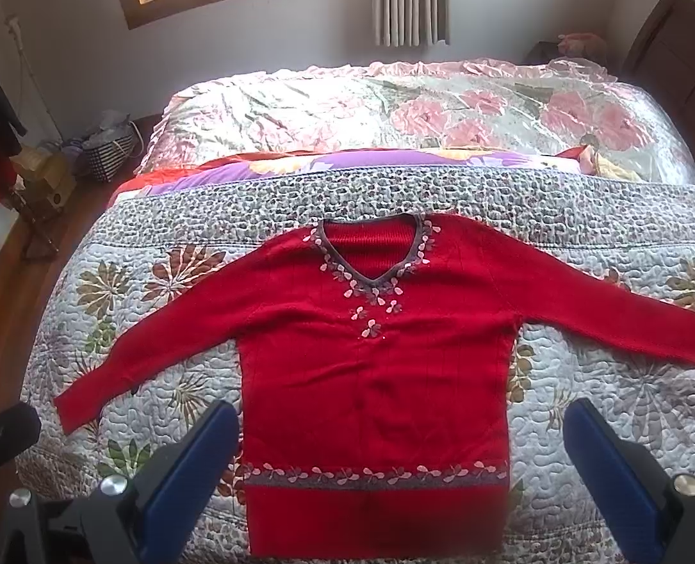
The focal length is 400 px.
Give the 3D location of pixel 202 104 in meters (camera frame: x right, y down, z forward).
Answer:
(-0.613, -0.718, 1.419)

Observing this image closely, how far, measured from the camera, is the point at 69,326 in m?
0.674

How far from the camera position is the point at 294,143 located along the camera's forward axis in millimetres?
1236

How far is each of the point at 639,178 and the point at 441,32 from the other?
4.179 ft

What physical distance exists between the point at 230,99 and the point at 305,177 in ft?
3.000

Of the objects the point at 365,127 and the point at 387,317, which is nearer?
the point at 387,317

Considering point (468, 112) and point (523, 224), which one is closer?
point (523, 224)

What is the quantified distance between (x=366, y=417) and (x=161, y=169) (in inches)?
45.20

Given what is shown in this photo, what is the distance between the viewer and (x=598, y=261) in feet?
1.930

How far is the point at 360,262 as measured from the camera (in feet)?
2.173

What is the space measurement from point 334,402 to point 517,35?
6.645ft

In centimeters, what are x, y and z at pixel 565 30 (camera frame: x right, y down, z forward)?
(109.2, -136.6, 153.4)

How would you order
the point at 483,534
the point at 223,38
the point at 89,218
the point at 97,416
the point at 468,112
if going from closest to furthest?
the point at 483,534 < the point at 97,416 < the point at 468,112 < the point at 223,38 < the point at 89,218

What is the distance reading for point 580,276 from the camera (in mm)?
584

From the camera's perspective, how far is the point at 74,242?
1.892 meters

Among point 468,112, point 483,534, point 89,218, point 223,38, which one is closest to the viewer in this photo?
point 483,534

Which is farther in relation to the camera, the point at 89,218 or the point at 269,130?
the point at 89,218

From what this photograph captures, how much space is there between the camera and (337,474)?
50.4 centimetres

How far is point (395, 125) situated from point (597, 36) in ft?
4.506

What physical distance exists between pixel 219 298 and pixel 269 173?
29.5 cm

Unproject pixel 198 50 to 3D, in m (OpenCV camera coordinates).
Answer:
(-0.890, -1.303, 1.841)

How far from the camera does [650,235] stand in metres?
0.562

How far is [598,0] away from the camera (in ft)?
4.388
